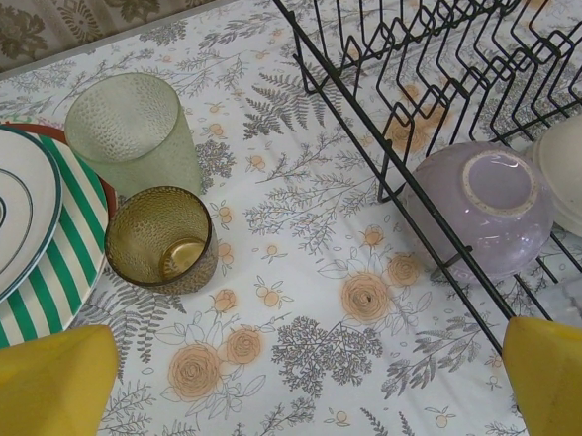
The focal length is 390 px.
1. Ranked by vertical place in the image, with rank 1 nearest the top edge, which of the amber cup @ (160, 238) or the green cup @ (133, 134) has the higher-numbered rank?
the amber cup
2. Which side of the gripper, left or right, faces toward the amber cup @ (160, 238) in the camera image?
left
